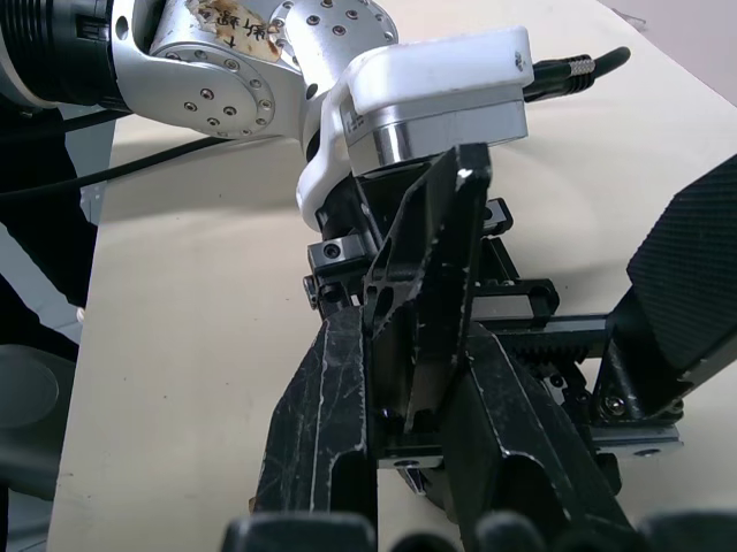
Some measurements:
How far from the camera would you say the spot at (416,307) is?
6.7 cm
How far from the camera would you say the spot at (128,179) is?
24.5 cm
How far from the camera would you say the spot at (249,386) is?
17.5 cm
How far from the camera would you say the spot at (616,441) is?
10.3 cm
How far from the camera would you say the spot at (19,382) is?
31.2 cm
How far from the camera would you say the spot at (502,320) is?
11.4 cm
